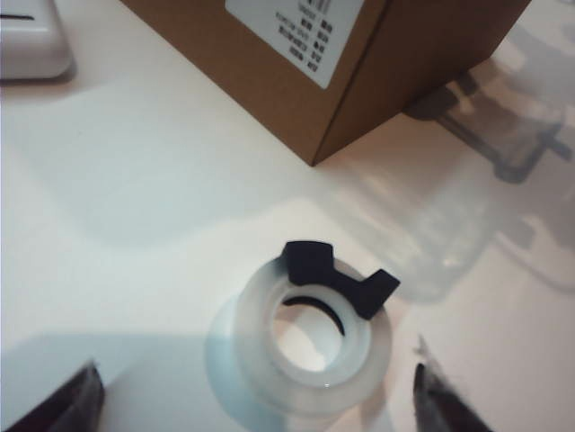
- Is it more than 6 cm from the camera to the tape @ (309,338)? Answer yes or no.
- Yes.
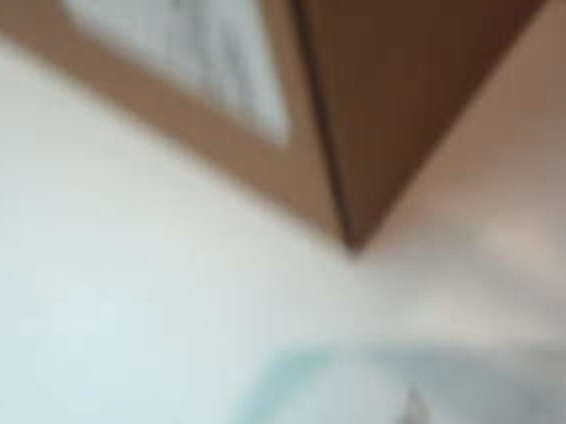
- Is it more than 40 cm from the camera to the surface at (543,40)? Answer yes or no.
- No.
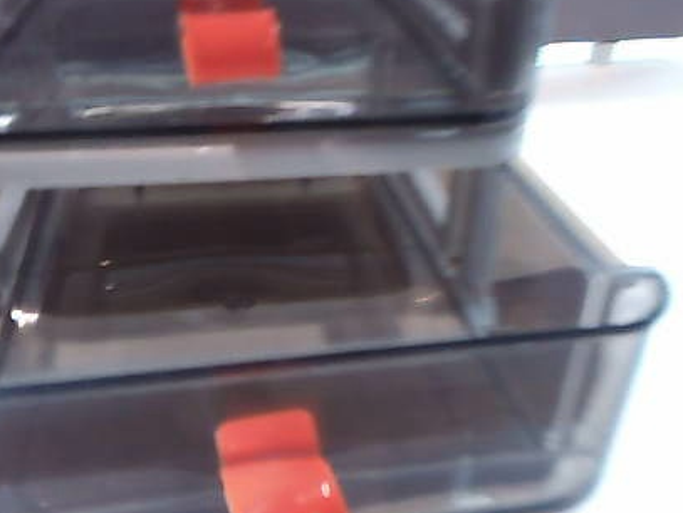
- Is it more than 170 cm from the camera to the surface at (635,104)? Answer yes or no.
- No.
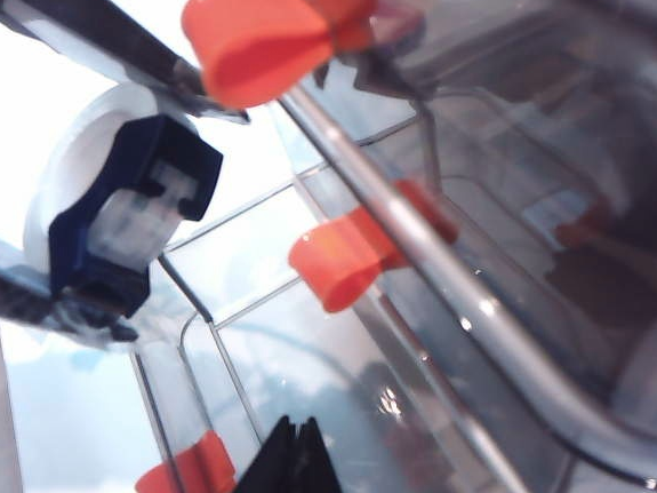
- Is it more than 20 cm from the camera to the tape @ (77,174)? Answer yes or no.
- No.
